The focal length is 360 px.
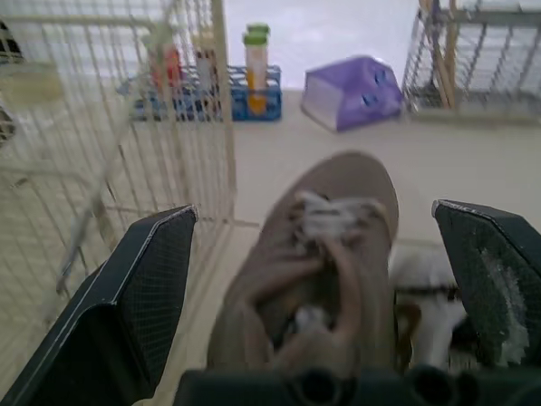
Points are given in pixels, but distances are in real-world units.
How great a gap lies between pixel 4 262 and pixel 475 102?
1.883 ft

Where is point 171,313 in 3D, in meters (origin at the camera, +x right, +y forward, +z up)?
(-0.023, 0.082, -0.025)

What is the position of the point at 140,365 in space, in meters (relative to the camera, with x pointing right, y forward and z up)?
(-0.025, 0.067, -0.031)

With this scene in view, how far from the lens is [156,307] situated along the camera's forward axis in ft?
0.240

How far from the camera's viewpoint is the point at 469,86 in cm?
48.5

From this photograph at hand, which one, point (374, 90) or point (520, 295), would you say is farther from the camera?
point (374, 90)

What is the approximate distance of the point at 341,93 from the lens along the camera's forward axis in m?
0.469

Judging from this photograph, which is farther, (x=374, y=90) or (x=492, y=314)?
(x=374, y=90)

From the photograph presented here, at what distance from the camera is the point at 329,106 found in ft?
1.582

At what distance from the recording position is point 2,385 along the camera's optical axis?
8.03 inches

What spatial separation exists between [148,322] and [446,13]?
518 millimetres

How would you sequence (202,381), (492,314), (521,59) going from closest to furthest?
1. (202,381)
2. (492,314)
3. (521,59)

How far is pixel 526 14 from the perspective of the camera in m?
0.420

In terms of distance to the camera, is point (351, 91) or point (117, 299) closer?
point (117, 299)

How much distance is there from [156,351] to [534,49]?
1.866ft

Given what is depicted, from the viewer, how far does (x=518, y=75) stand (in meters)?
0.466

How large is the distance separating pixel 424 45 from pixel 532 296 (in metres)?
0.504

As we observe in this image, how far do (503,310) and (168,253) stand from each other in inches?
2.85

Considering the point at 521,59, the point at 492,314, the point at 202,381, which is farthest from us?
the point at 521,59

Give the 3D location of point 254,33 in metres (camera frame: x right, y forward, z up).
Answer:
(-0.023, 0.493, 0.238)

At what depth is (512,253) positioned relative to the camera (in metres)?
0.067

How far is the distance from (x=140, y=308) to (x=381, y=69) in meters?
0.519

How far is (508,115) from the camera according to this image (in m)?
0.488
